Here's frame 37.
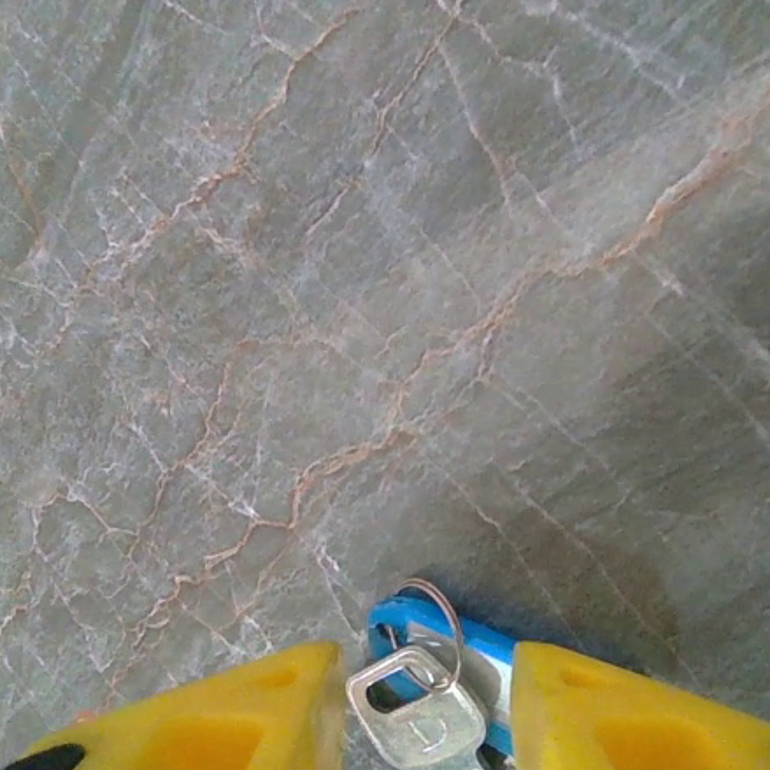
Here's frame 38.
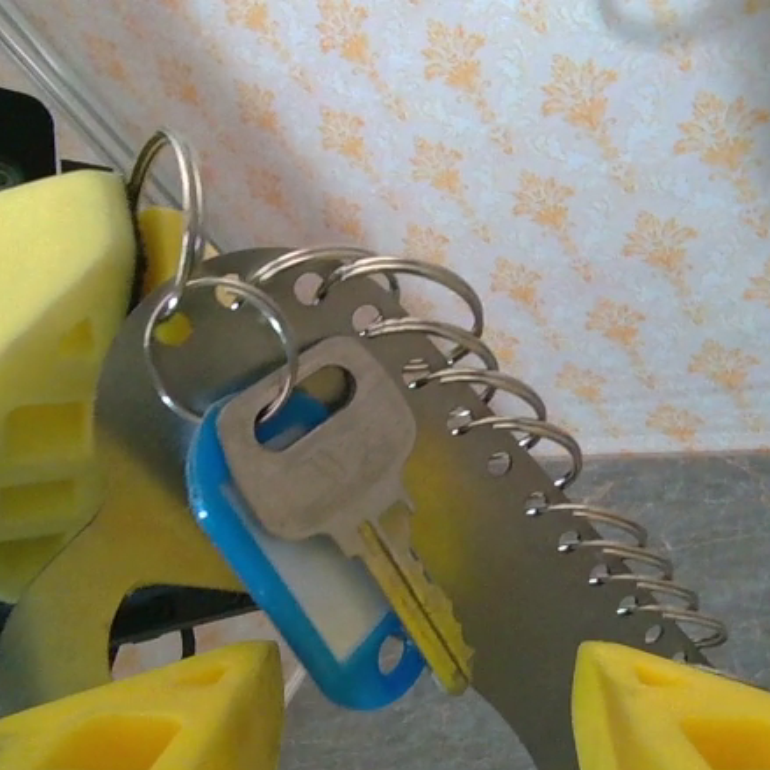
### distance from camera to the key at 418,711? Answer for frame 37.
Approximately 12cm.

